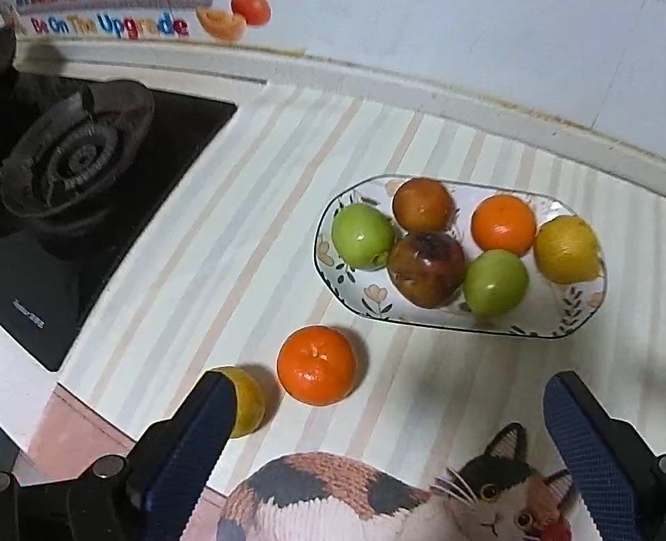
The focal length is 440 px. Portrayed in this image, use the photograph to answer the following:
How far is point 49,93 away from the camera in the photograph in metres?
0.66

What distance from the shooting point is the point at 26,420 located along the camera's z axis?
14.53 inches

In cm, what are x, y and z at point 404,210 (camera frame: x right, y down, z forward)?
(6.4, -5.3, 38.7)

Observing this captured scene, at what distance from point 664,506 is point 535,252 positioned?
341 millimetres

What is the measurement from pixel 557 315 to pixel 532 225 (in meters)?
0.09

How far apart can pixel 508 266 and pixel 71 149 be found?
57.2 centimetres

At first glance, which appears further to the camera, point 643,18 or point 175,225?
point 175,225

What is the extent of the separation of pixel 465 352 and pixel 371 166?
23.1 cm

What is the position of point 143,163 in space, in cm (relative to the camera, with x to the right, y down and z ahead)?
(-24.7, -13.3, 51.5)

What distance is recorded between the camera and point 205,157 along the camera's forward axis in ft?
1.68

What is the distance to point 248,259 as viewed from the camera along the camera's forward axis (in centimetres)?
43.6

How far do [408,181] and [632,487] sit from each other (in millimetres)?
359

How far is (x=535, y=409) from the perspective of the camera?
0.34m

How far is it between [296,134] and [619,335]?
42.7 centimetres

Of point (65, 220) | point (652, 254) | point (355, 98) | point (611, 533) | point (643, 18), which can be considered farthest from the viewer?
point (355, 98)

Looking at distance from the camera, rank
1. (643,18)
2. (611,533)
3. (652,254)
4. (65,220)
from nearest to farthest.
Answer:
(611,533) → (643,18) → (652,254) → (65,220)

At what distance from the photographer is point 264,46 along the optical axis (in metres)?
0.54

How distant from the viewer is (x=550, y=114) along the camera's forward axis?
0.44 meters

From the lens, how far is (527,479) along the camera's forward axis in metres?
0.31

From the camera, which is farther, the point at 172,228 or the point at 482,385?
the point at 172,228

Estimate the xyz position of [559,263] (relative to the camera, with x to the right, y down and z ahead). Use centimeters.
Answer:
(19.6, -0.5, 34.6)

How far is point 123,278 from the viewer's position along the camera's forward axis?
1.442ft
